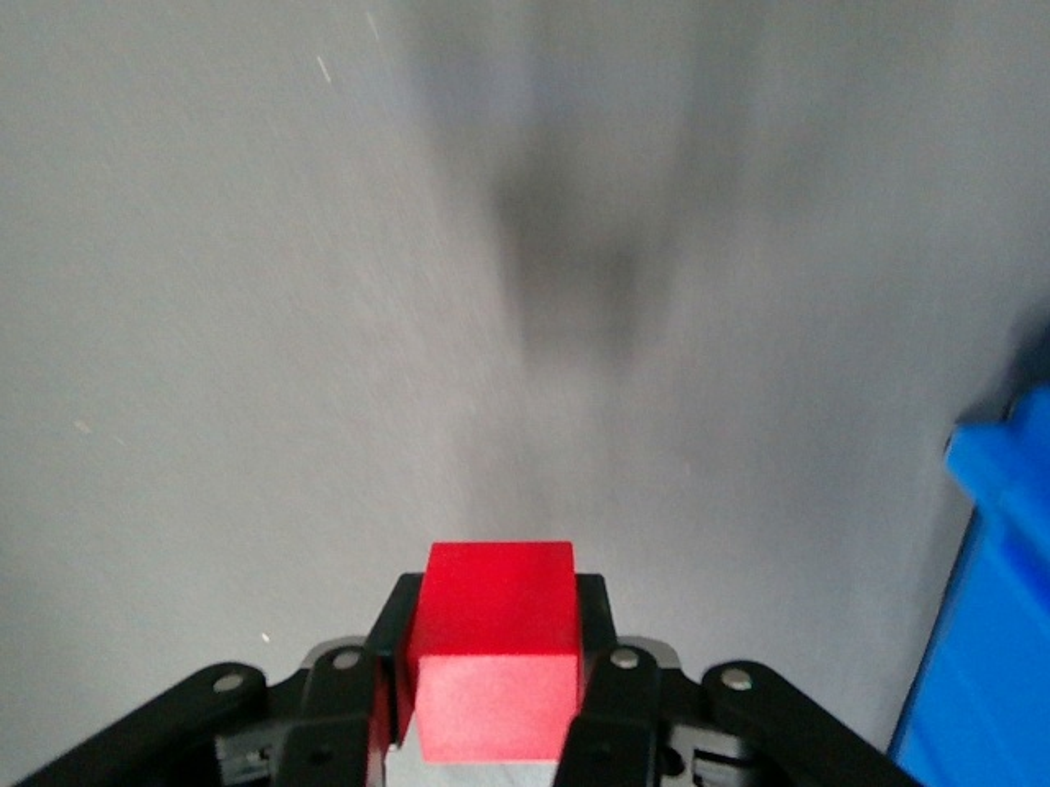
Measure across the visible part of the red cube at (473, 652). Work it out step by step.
True size ≈ 3.3 cm
Edges: (409, 652), (579, 652)
Size in the image = 579 - 409 = 170 px
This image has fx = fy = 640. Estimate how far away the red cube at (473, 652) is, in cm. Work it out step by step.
Distance = focal length · true size / size in the image = 640 · 3.3 / 170 = 12.4 cm
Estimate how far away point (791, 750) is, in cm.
9.1
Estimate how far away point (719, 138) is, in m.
0.172
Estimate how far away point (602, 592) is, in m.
0.148
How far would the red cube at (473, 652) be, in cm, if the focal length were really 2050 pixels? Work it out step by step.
Distance = focal length · true size / size in the image = 2050 · 3.3 / 170 = 39.8 cm
